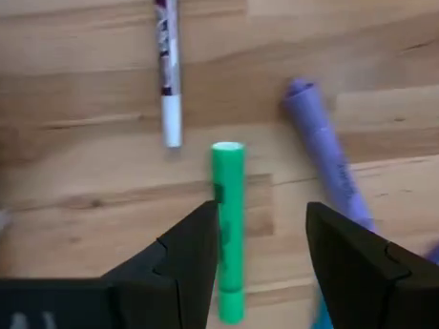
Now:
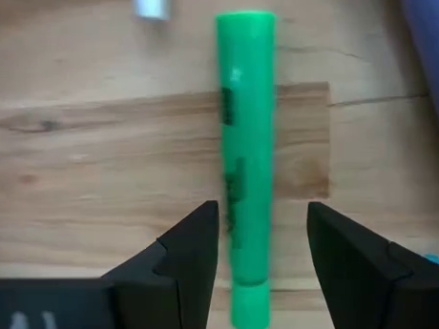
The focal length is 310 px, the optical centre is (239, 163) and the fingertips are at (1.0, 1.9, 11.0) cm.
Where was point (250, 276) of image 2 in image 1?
[232, 286]
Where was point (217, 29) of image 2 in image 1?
[211, 152]
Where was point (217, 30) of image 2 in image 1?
[211, 152]
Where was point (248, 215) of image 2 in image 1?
[231, 251]
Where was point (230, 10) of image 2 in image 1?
[218, 141]
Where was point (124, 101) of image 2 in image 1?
[148, 188]
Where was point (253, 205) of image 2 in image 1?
[234, 245]
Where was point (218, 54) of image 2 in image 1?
[211, 165]
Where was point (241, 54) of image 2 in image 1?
[228, 167]
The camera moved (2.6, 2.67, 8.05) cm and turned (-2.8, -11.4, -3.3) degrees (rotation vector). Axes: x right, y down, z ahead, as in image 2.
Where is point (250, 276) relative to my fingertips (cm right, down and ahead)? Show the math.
Same point in image 1: (232, 286)
Lens distortion: small
Without the rotation = (232, 286) rotated by (2.8, 11.4, 3.3) degrees = (287, 271)
Disparity in x = 287 - 250 = 37 px
Pixels from centre = 287 - 239 = 48 px
Depth = (focal length * move right - pixels from centre * move ahead) / disparity = (310 * 2.6 - 48 * 8.05) / 37 = (806 - 386.4) / 37 = 419.6 / 37 = 11.3 cm
Right of the camera = (x - centre x) * depth / focal length = (250 - 239) * 11.3 / 310 = 0.4 cm
Down from the camera = (y - centre y) * depth / focal length = (276 - 163) * 11.3 / 310 = 4.1 cm
Offset = (right, down, depth) - fingertips = (0.4, 4.1, 11.3) - (1.0, 1.9, 11.0) = (-0.6, 2.2, 0.3) cm
If I closed now, would that point be between the fingertips? no
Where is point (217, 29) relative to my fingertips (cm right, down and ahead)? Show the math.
Same point in image 1: (211, 152)
Lens distortion: small
Without the rotation = (211, 152) rotated by (2.8, 11.4, 3.3) degrees = (274, 137)
Disparity in y = 137 - 29 = 108 px
Pixels from centre = 137 - 163 = -26 px
Depth = (focal length * move down - pixels from centre * move ahead) / disparity = (310 * 2.67 - (-26) * 8.05) / 108 = (827.7 - (-209.3)) / 108 = 1037 / 108 = 9.6 cm
Right of the camera = (x - centre x) * depth / focal length = (217 - 239) * 9.6 / 310 = -0.7 cm
Down from the camera = (y - centre y) * depth / focal length = (29 - 163) * 9.6 / 310 = -4.1 cm
Offset = (right, down, depth) - fingertips = (-0.7, -4.1, 9.6) - (1.0, 1.9, 11.0) = (-1.7, -6.0, -1.4) cm
If I closed now, would that point be between the fingertips? no
